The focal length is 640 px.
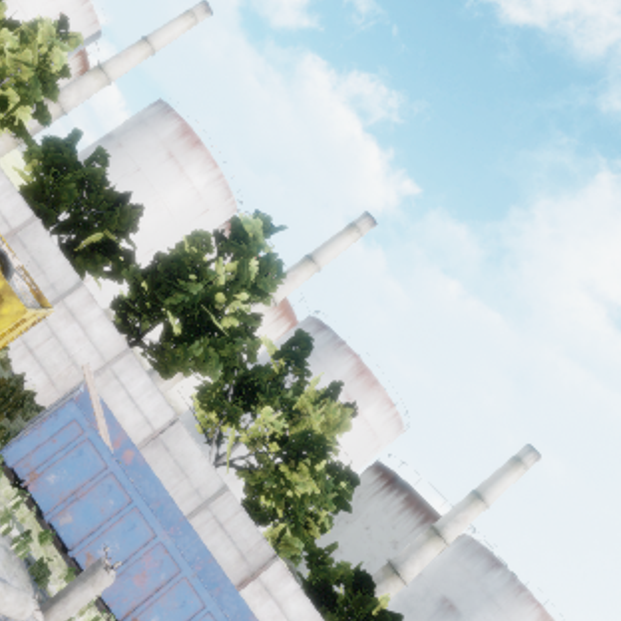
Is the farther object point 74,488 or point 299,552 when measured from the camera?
point 299,552

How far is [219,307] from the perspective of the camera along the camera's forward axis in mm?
25176

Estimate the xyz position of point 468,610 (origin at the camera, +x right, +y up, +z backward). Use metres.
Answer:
(12.30, -24.24, -60.81)

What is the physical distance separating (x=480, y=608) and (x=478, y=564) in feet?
11.5

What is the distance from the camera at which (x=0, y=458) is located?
1407cm

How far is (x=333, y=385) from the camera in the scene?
2684cm

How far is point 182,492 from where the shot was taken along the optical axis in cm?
2272

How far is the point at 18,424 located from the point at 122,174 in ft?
118

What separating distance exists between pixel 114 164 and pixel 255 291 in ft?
102

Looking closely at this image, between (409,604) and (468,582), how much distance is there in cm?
561

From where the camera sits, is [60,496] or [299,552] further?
[299,552]

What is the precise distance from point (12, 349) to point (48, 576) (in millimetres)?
10206

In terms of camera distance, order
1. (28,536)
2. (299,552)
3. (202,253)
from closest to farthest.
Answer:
(28,536) → (202,253) → (299,552)

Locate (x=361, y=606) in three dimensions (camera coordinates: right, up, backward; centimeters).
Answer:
(167, -1176, -2899)

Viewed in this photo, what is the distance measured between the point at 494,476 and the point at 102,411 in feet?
161

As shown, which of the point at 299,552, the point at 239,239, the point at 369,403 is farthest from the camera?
the point at 369,403

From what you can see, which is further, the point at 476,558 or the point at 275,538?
the point at 476,558

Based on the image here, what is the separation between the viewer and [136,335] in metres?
27.0

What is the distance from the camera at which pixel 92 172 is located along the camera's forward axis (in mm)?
25953

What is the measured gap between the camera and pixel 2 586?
10639mm

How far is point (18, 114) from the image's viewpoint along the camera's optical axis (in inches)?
889

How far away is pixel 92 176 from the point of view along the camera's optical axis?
27.4m

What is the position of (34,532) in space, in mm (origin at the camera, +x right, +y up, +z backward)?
(-6382, -4976, -14616)
